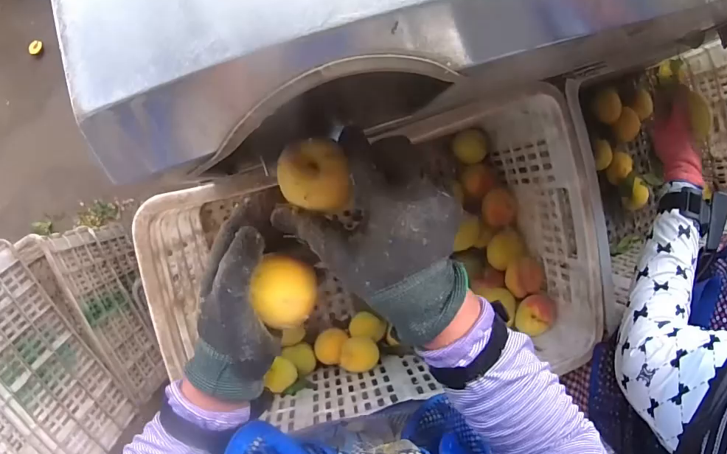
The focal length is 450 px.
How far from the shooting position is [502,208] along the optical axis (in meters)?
0.692

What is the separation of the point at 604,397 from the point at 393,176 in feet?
1.584

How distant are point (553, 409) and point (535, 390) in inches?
1.08

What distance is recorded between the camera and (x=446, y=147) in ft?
2.489

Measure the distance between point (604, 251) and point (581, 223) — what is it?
0.050m

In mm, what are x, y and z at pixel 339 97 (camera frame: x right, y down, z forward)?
(-18, -106, 359)

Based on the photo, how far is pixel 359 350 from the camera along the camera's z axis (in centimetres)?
68.2

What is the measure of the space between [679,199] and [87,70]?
1.895ft

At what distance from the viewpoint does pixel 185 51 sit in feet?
0.554

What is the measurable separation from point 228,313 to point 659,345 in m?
0.413

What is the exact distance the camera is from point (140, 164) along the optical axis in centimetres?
19.4

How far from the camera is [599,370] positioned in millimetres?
534

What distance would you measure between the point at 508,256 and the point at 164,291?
0.501 m

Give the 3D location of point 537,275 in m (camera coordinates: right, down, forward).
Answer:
(0.270, 0.078, 0.657)

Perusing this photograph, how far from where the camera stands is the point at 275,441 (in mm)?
377

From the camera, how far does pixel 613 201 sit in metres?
0.800

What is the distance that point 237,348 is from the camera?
0.309 m

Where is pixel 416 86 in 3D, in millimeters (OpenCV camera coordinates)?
(50, -121, 381)
